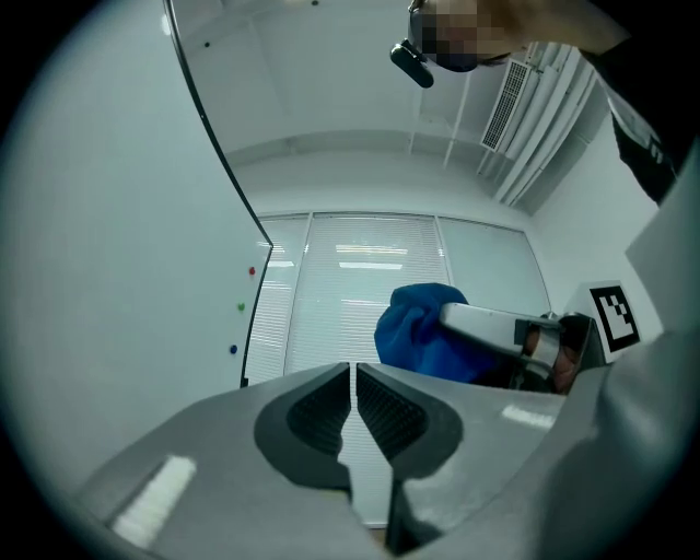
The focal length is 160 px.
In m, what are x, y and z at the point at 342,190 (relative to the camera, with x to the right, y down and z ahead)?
(-0.080, -0.779, 1.354)

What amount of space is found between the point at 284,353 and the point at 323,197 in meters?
1.24

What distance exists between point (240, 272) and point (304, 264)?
0.65 metres

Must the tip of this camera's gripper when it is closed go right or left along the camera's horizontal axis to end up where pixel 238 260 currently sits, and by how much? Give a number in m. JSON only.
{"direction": "left", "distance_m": 0.359}

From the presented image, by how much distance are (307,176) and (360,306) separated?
1363 mm

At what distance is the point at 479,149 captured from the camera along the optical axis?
1.31 meters

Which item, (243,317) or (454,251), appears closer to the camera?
(243,317)

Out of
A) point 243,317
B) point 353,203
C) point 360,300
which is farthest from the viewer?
point 353,203

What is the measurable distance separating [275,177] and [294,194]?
1.391 feet

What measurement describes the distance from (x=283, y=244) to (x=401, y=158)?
61.26 inches

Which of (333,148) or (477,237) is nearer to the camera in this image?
(477,237)

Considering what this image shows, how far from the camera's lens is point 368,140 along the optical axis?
1456 mm

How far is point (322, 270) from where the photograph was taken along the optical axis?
1.09 metres

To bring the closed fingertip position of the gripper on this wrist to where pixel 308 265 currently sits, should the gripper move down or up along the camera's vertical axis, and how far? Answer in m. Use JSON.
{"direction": "up", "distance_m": 0.147}

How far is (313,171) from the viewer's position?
1.48 meters

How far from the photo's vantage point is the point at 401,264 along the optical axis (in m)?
1.08

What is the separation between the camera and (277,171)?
1527 millimetres

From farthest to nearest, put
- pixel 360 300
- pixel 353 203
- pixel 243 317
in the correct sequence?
pixel 353 203, pixel 360 300, pixel 243 317

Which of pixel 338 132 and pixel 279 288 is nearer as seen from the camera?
pixel 279 288

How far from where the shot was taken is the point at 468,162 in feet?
4.92

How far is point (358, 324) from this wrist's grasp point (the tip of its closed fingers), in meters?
0.87

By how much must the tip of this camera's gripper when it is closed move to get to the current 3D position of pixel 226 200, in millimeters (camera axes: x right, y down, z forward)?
(-343, -263, 246)

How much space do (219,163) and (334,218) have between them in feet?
3.27

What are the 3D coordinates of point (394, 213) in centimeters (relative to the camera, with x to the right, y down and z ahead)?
(33.4, -51.6, 123.3)

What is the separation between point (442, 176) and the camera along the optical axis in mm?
1429

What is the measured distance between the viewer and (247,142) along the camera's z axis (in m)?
1.35

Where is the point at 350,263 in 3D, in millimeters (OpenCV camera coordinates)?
(-10, -107, 1100)
